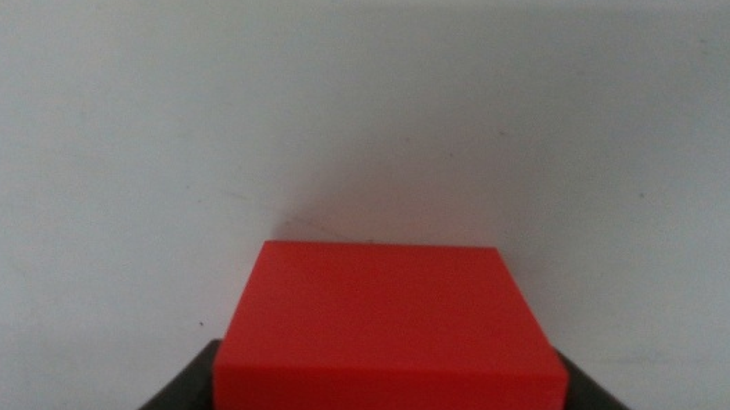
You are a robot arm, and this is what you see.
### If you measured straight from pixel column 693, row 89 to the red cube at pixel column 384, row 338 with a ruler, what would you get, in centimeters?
7.8 centimeters.

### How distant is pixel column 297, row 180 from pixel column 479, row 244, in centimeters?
4.1 centimeters.

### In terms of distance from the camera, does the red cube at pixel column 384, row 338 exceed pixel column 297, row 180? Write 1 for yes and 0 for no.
0

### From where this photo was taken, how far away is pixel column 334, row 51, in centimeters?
12.1 centimeters.

